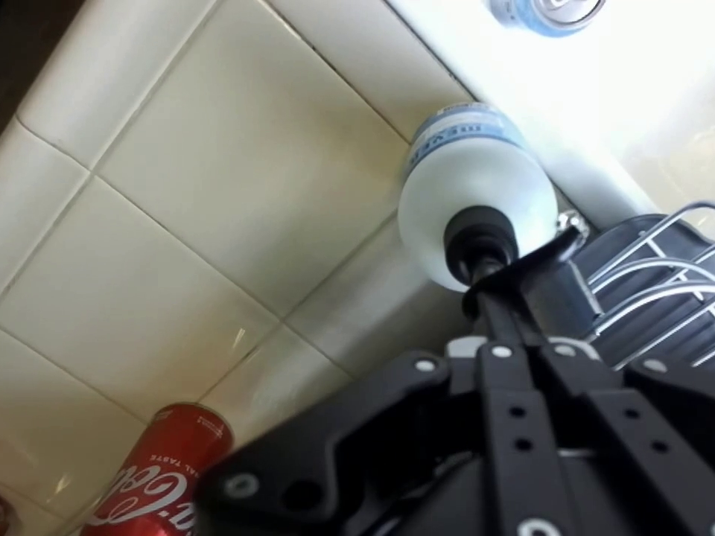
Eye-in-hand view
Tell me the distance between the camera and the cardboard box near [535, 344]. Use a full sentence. I'd need a view that shows the cardboard box, and this one doesn't.
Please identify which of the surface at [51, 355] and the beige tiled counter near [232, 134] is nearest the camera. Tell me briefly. It's the beige tiled counter near [232, 134].
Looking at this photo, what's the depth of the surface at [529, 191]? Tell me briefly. Its depth is about 21.2cm.
